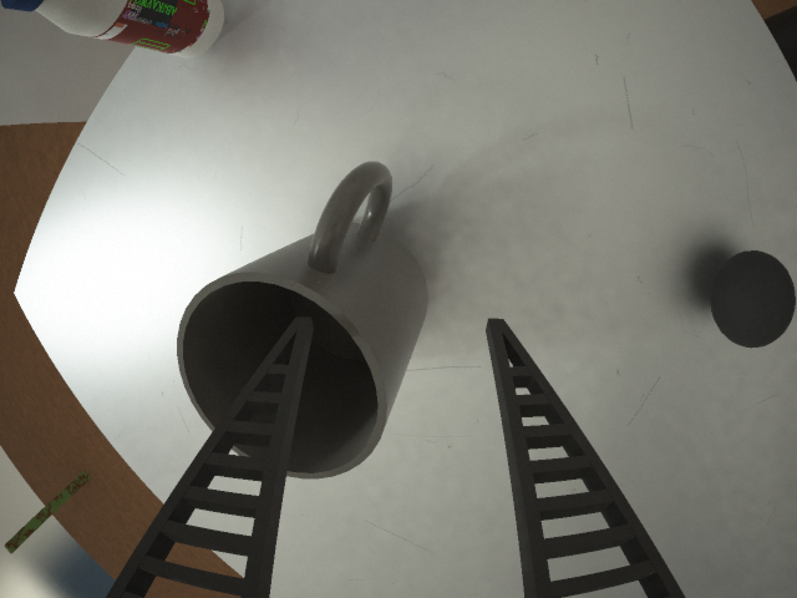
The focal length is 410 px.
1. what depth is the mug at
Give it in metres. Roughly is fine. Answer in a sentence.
Measured from the camera, the mug is 0.22 m away.
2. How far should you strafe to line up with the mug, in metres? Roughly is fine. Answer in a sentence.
The lateral move that lines the hand up with the mug is 0.04 m to the left.
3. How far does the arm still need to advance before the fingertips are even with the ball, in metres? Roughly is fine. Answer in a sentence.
The remaining forward travel before the fingers are even with the ball is 0.02 m.
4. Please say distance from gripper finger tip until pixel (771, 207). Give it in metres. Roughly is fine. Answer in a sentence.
From the fingertips, the distance to pixel (771, 207) comes to 0.22 m.
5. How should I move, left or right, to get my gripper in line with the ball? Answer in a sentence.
Horizontally, the ball is offset from the gripper to the right.
